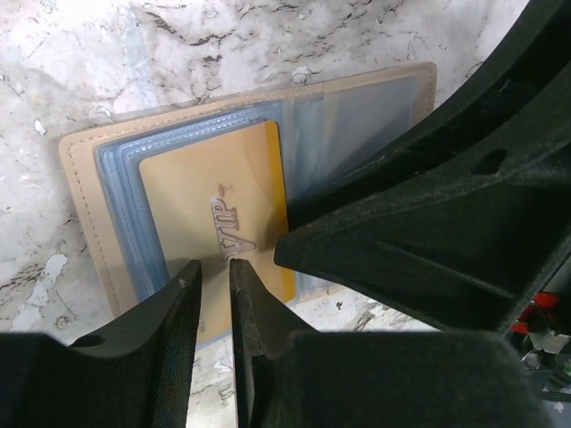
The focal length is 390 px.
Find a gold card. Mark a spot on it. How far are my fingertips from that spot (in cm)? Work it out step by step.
Where the fingertips would meet: at (214, 267), depth ~ 14.9 cm
Gold card: at (212, 182), depth ~ 14.4 cm
Ahead = object depth - fingertip depth = 14.4 - 14.9 = -0.5 cm
Right of the fingertips ~ -0.1 cm
Down from the fingertips ~ -3.2 cm
Straight-line distance = sqrt(ahead**2 + right**2 + down**2) = sqrt((-0.5)**2 + (-0.1)**2 + (-3.2)**2) = 3.2 cm
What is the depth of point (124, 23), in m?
0.124
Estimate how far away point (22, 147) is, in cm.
12.5
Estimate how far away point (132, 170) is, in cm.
13.3
